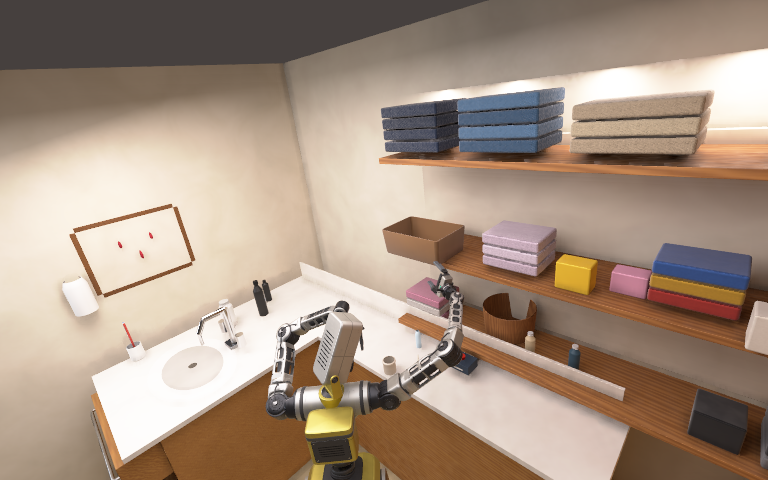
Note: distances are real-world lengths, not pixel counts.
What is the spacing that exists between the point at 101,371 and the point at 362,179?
218.3cm

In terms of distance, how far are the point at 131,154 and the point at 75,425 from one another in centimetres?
178.7

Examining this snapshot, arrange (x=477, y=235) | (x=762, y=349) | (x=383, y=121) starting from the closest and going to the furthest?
(x=762, y=349), (x=383, y=121), (x=477, y=235)

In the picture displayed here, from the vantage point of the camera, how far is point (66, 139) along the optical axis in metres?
2.04

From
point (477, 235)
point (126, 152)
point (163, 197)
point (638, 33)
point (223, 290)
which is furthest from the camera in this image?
point (223, 290)

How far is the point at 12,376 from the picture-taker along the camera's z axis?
6.730 ft

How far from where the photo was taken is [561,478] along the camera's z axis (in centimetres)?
131.8

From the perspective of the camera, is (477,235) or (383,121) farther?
(477,235)

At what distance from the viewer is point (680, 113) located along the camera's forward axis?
3.318 feet

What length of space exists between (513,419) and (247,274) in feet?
7.44

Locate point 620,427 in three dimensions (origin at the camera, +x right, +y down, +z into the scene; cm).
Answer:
(98.0, 77.7, 147.9)

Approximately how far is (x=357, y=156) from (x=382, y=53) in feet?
2.37

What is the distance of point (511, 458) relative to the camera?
1.44 metres

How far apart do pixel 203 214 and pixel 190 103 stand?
774 mm

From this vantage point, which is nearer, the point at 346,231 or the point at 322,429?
the point at 322,429

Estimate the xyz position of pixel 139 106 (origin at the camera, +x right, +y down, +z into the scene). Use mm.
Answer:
(-1545, -844, 2254)

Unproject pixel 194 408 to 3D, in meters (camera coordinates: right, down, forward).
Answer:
(-0.987, 0.877, 1.857)

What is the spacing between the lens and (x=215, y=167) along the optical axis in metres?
2.64

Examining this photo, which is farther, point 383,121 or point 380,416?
point 380,416

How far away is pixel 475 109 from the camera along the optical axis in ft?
4.70

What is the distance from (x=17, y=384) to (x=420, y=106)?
2.75m

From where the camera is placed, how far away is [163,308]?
256.0 centimetres

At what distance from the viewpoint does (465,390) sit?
5.764 feet
